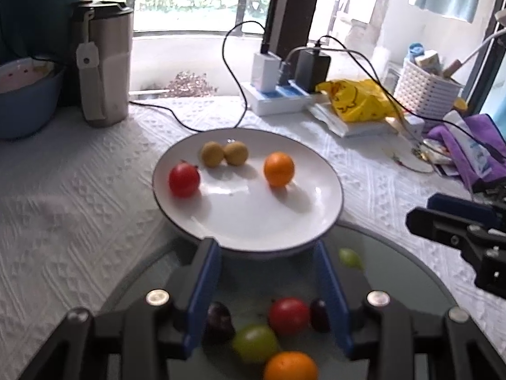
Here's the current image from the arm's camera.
(1) Please state which is bigger in real life, the steel tumbler or the red tomato at 184,180.
Solution: the steel tumbler
(2) Going from the green fruit at 256,343 to the steel tumbler at 104,63, what are the camera-frame left/right, up/down and forward/back distances?
Solution: left by 7.3in, up by 9.2in, forward by 5.0in
(3) Which direction, right or left, gets the red tomato at 184,180 over to the steel tumbler?
Solution: left
(4) Answer farther or closer: relative to the camera, which way must the green fruit at 256,343 move to reach the red tomato at 184,180?
Solution: farther
(5) Express, in the camera's frame, the shift needed to bring the steel tumbler at 104,63 to the location of the orange at 279,168: left/right, up/down, forward/back.
Solution: right by 8.1in, down by 5.0in, forward by 0.1in
(6) The steel tumbler stays put; if you carried the white plate at 267,229 there, would you move it right or left across the image?
Solution: left
(7) To drag the red tomato at 184,180 across to the steel tumbler, does it go up or down in the image?
Solution: up
(8) Would a robot that picked up the white plate at 267,229 and carried it to the green fruit at 256,343 need to move it farther from the camera or closer to the camera?
Solution: closer
